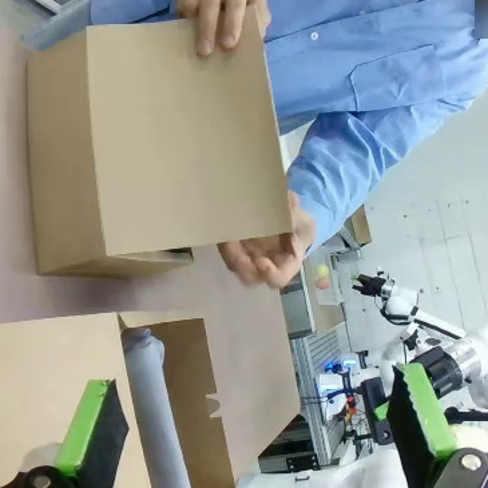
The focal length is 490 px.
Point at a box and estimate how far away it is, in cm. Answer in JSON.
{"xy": [153, 137], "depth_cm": 45.0}
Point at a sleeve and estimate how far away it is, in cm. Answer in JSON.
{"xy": [349, 149], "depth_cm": 65.8}
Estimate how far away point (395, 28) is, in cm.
56.9
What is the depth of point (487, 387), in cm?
83.6
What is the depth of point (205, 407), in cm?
56.9
